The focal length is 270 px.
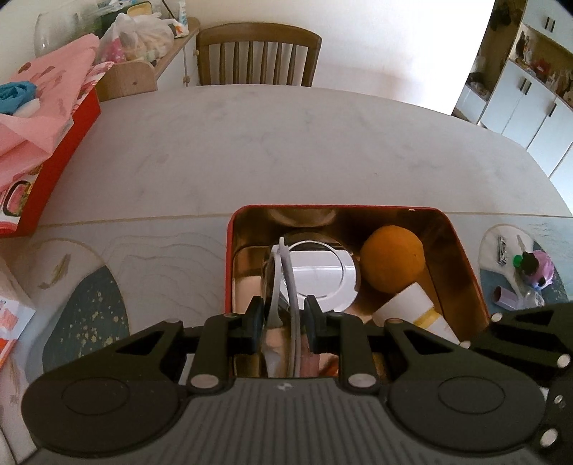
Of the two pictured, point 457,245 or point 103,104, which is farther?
point 103,104

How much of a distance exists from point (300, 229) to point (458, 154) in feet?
1.223

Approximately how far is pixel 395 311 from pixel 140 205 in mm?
260

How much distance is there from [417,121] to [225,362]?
51.9cm

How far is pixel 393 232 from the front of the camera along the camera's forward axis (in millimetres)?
191

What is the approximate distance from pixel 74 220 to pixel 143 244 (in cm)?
10.8

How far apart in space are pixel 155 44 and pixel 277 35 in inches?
20.77

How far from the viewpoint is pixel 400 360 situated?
0.070 m

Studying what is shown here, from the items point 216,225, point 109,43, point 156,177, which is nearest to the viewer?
point 216,225

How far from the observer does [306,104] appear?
1.322ft

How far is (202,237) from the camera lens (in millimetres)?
241

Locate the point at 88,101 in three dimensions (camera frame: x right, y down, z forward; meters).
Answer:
(-0.322, -0.226, 0.310)

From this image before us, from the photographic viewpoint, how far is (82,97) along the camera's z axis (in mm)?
200

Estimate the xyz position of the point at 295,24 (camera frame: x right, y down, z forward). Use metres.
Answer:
(0.043, -0.826, 0.792)

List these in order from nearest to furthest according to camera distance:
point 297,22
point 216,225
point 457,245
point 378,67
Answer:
point 457,245 → point 216,225 → point 297,22 → point 378,67

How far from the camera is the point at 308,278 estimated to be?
0.193 meters

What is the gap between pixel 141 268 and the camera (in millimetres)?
215

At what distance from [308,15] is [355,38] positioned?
219mm

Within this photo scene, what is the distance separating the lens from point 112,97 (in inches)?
15.46

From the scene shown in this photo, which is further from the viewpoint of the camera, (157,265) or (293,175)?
(293,175)

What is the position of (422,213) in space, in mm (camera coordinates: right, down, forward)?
(117, -21, 206)

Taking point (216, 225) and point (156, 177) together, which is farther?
point (156, 177)

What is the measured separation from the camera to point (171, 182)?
27.7 cm
